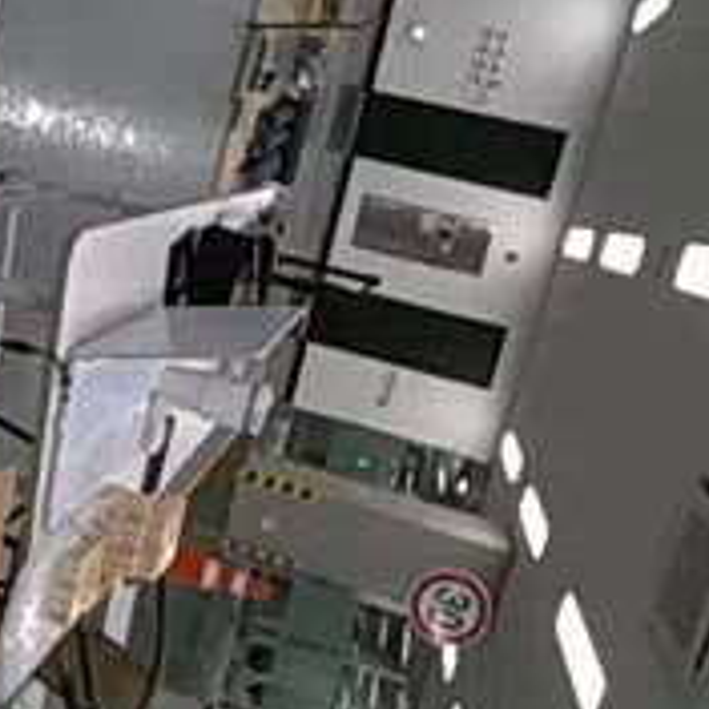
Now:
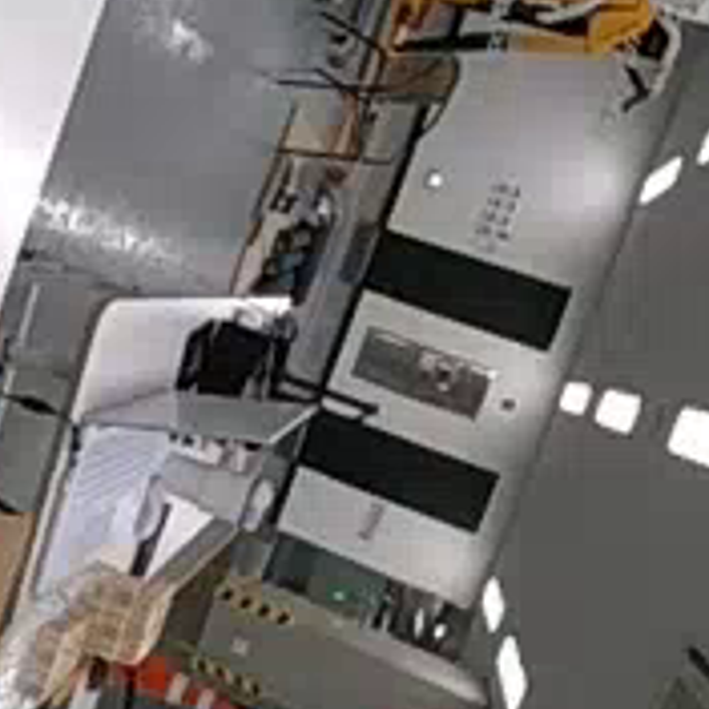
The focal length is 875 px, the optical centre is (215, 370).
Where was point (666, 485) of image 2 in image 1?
[673, 326]
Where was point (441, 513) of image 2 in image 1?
[454, 373]
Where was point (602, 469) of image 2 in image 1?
[609, 315]
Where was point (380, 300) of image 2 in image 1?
[374, 166]
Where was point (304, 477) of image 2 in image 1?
[314, 353]
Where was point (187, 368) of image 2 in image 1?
[173, 281]
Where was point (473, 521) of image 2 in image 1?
[486, 377]
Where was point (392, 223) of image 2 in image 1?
[378, 85]
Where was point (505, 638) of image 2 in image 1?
[525, 488]
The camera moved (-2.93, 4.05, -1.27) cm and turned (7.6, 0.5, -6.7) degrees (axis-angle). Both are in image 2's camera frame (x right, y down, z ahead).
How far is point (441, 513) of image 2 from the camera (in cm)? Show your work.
Same point in image 1: (454, 373)
Lens distortion: small
With the camera's turn undone = (454, 373) rotated by (-7.6, -0.5, 6.7) degrees = (440, 517)
Disparity in y = 517 - 513 = 4 px, too small to triangulate
Depth by eye ≈ 893.0 cm
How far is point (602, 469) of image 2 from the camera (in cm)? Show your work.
Same point in image 1: (609, 315)
Lens distortion: small
With the camera's turn undone = (609, 315) rotated by (-7.6, -0.5, 6.7) degrees = (598, 477)
Disparity in y = 477 - 469 = 8 px, too small to triangulate
Depth by eye ≈ 659.9 cm
